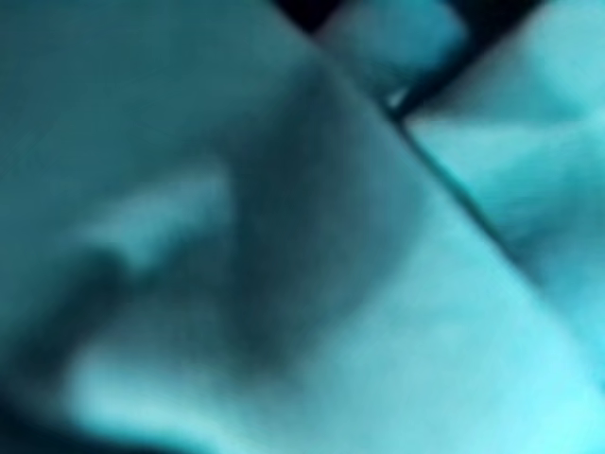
Input: Can you tell if the spot at (39, 297) is more than 20 cm away from the camera? True or false?
Output: false
Input: How far from the camera would you say the spot at (290, 266) is?
Output: approx. 7.9 cm
Input: Is the spot at (149, 256) less than 5.9 cm away from where the picture was taken? True or false?
Output: false
Input: Roughly how far is the spot at (216, 345) from the spot at (290, 266) in the actual scene?
Output: approx. 2.7 cm
